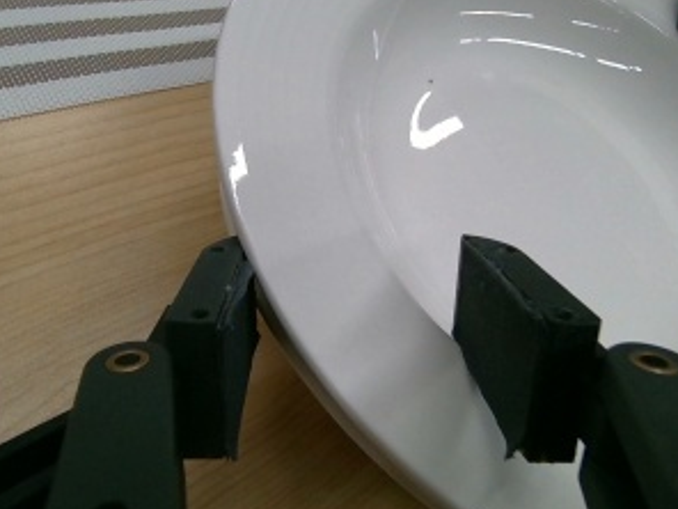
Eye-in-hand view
Pixel (310, 248) and pixel (608, 168) differ in depth, and the closer of them is pixel (310, 248).
Pixel (246, 255) and pixel (514, 47) differ in depth, and the closer of them is pixel (246, 255).
Pixel (145, 317) and pixel (571, 276) differ in depth, and the closer of them is pixel (145, 317).
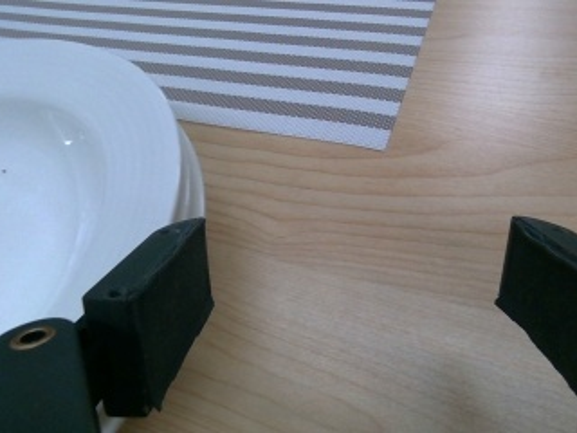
Pixel (547, 386) and pixel (112, 138) differ in depth, and the closer of them is pixel (547, 386).
Pixel (413, 65) and pixel (193, 186) differ in depth, and the closer of them is pixel (193, 186).
Pixel (8, 273) and pixel (543, 132) differ in depth, and the closer of them is pixel (8, 273).
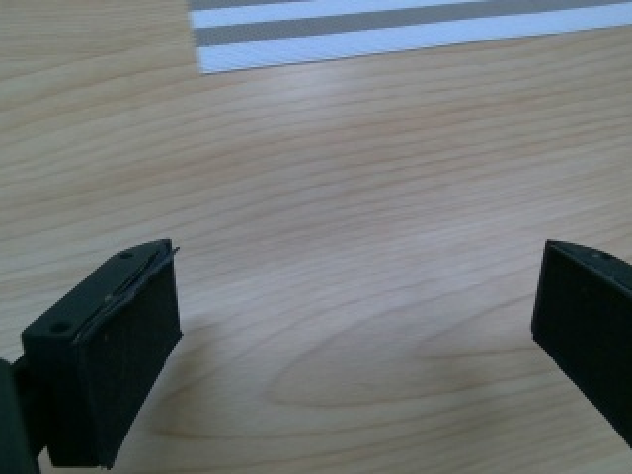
Pixel (168, 295) and pixel (403, 34) differ in depth, and the closer of them is pixel (168, 295).
Pixel (168, 445) and pixel (498, 166) differ in depth, and the closer of them is pixel (168, 445).
Pixel (131, 435) and pixel (615, 249) differ in depth, and the closer of them is pixel (131, 435).
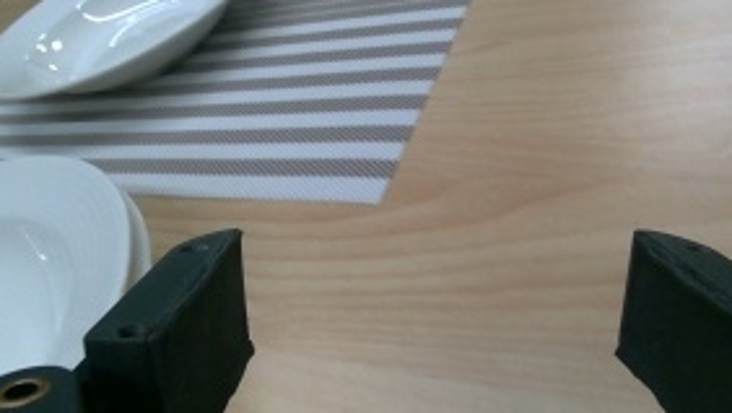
Pixel (240, 79) and pixel (276, 185) differ in depth, and the closer of them is pixel (276, 185).
Pixel (432, 29) and pixel (255, 406) differ in depth, and the closer of them is pixel (255, 406).
Pixel (585, 74) and pixel (247, 149) differ in depth, and the closer of them is pixel (585, 74).
